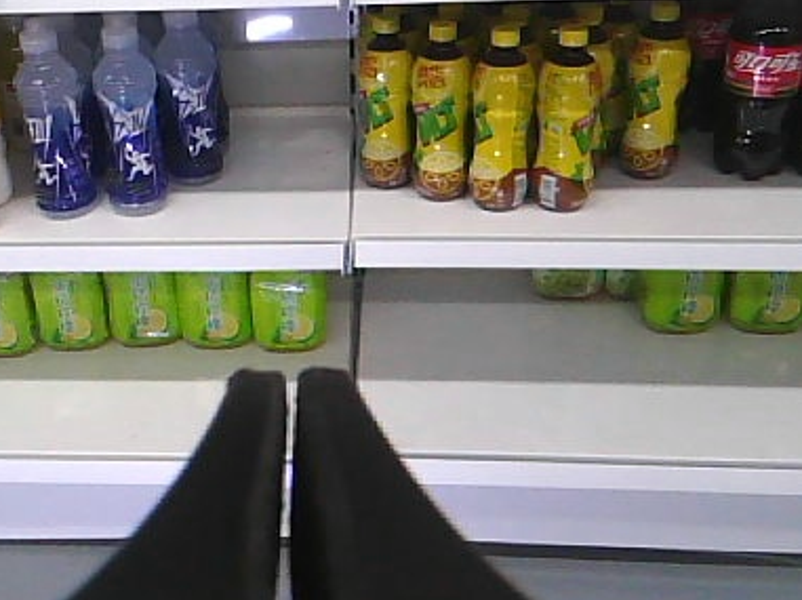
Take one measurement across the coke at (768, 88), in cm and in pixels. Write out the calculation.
True size ≈ 7.2 cm
Opposite edges: (726, 82), (794, 92)
Size in pixels = √((794 - 726)² + (92 - 82)²) = 69 px
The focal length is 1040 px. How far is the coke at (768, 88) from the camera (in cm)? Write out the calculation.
Distance from the camera = focal length × true size / size in pixels = 1040 × 7.2 / 69 = 108.5 cm
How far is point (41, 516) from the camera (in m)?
1.29
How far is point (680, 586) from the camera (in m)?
1.22
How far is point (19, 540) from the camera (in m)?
1.33
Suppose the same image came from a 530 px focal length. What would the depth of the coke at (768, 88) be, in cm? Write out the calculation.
Distance from the camera = focal length × true size / size in pixels = 530 × 7.2 / 69 = 55.3 cm
